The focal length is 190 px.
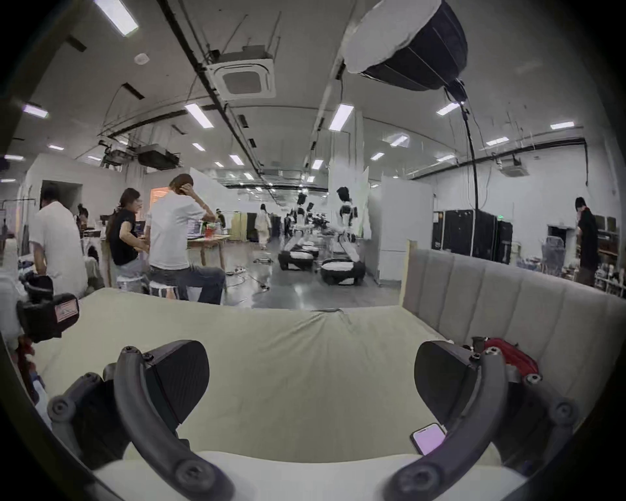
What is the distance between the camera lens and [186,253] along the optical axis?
1178 millimetres

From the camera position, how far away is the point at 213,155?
6552 mm

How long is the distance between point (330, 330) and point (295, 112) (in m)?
6.81

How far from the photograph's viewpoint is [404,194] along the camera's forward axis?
2.69 metres

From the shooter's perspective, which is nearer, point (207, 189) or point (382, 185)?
point (382, 185)

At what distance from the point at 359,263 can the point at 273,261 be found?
2.23 meters

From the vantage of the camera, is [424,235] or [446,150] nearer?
[424,235]

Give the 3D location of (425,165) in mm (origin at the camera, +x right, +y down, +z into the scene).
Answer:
(5017, -3839, 6763)

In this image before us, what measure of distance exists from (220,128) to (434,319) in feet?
26.64

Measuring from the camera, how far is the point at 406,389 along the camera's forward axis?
378 millimetres

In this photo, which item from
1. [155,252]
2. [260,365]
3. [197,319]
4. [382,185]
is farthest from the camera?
[382,185]

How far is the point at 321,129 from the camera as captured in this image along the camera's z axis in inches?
231.45

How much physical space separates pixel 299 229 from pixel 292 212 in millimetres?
363

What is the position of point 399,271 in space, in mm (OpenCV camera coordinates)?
(1440, 345, 2887)

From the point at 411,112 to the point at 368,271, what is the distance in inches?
211.90

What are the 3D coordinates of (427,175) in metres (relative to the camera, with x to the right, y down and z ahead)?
(5.124, -3.399, 6.886)

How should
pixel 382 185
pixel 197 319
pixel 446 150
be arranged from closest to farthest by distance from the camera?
pixel 197 319
pixel 382 185
pixel 446 150

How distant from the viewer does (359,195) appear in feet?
11.90

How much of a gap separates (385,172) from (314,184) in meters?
3.23

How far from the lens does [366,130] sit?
18.803ft

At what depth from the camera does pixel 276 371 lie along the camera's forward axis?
464 millimetres

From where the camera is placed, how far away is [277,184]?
7.88 metres
